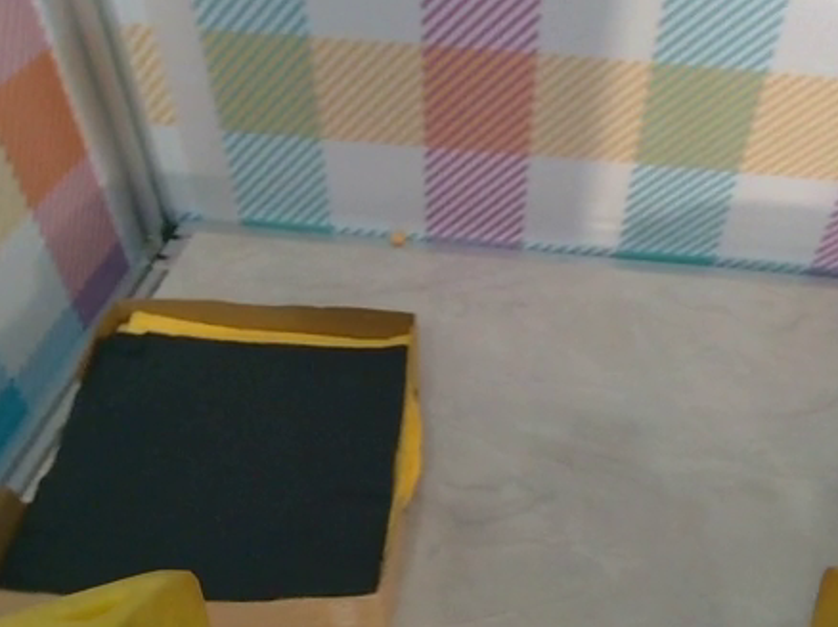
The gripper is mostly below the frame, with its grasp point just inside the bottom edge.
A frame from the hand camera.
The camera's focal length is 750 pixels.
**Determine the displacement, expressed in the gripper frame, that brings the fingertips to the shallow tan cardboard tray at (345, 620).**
0.079 metres to the left, 0.225 metres down and 0.205 metres forward.

